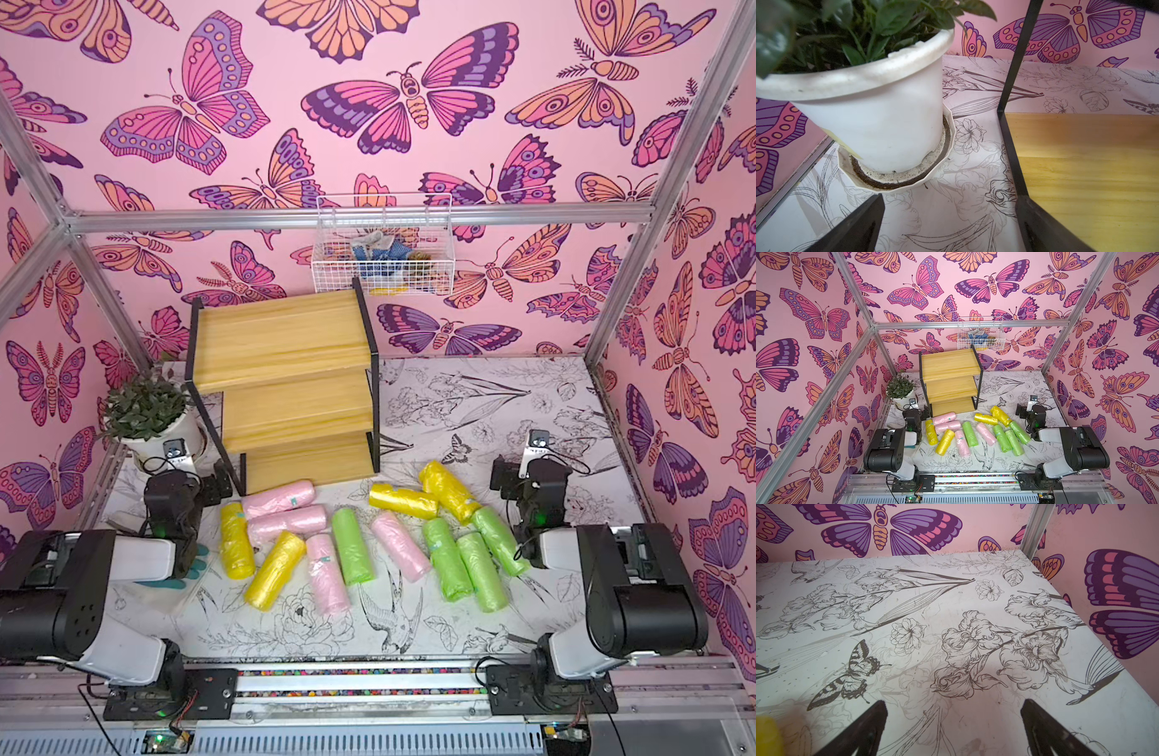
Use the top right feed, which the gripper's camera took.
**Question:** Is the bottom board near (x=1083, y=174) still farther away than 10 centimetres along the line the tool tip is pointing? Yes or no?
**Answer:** No.

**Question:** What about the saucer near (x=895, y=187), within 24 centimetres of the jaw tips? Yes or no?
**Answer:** Yes.

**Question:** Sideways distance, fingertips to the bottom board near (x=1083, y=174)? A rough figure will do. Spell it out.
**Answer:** Sixteen centimetres to the right.

